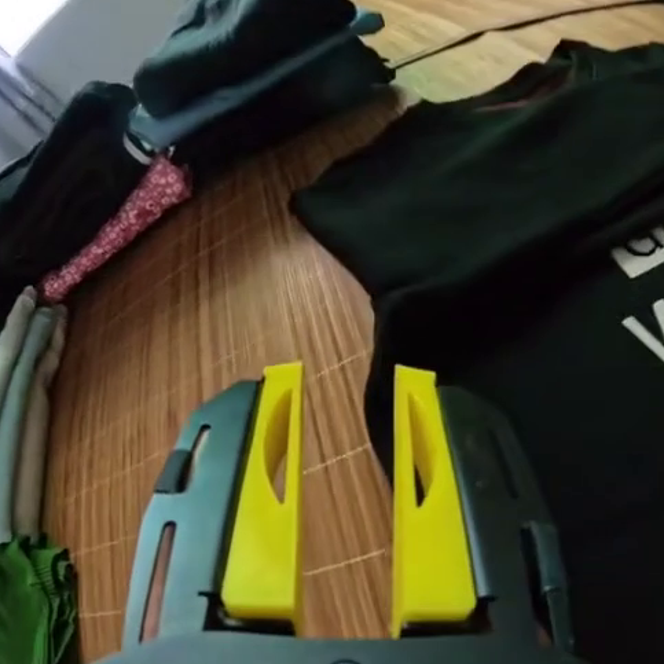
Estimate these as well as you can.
3D dist the surface at <523, 238> to the surface at <578, 176> - 102 millimetres.
front-most of the surface at <36, 578>, the surface at <46, 659> - The surface at <46, 659>.
the surface at <532, 85> depth (from camera) - 408 millimetres.
lens-to-surface at <578, 176> distance - 299 millimetres.
sensor-to-surface at <145, 452> distance - 402 millimetres.
the surface at <36, 578> / the surface at <46, 659> distance - 108 millimetres.
sensor-to-surface at <586, 285> distance - 265 millimetres.
the surface at <523, 238> depth - 281 millimetres.
